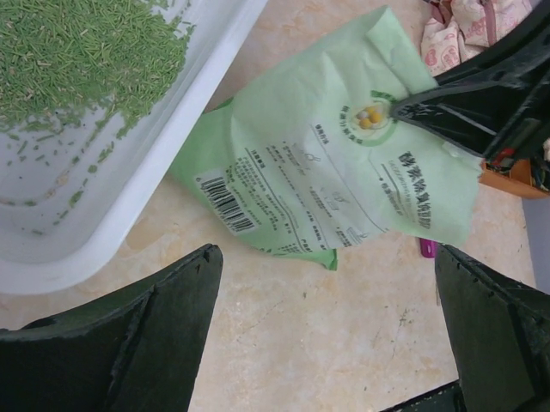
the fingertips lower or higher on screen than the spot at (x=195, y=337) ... higher
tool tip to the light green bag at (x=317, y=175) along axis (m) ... 0.14
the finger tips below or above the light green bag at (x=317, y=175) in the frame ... below
